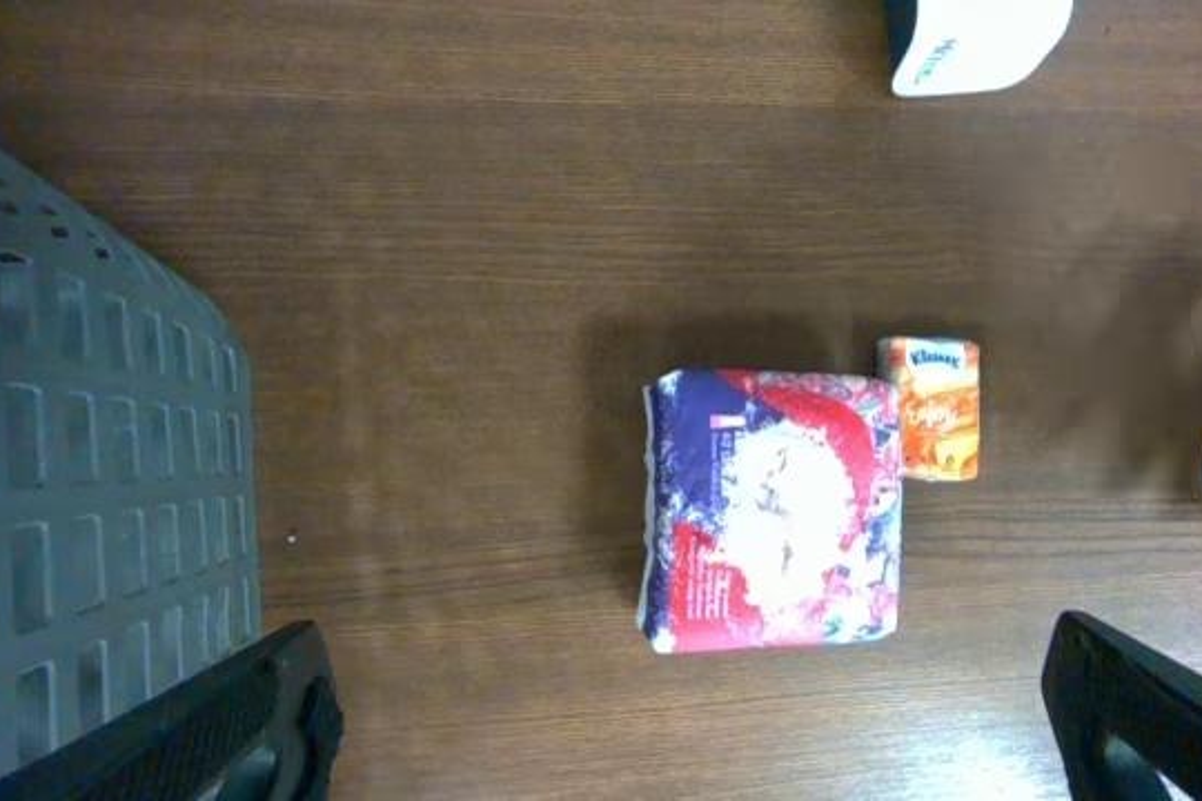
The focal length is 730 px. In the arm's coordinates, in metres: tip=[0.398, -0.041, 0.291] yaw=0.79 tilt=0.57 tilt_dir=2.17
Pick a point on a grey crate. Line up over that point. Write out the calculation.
Grey crate: pixel (121, 592)
Spot straight below the gripper: (621, 521)
Gap right in the image ≈ -0.163 m
Gap up in the image ≈ -0.016 m
Image right, in the arm's axes = (cos(yaw), sin(yaw)) = (cos(0.79), sin(0.79)) = (0.704, 0.710)
Image up, in the arm's axes = (-sin(yaw), cos(yaw)) = (-0.710, 0.704)
Move = gap right × image right + gap up × image up = -0.163 × (0.704, 0.710) + (-0.016) × (-0.710, 0.704) = (-0.103, -0.127) m
Goal = tip + move = (0.398, -0.041) + (-0.103, -0.127) = (0.295, -0.168) m
Distance to move = √((-0.103)² + (-0.127)²) = 0.164 m
Lined up before moving (within 0.02 m)? 0.164 ≥ 0.02, so no
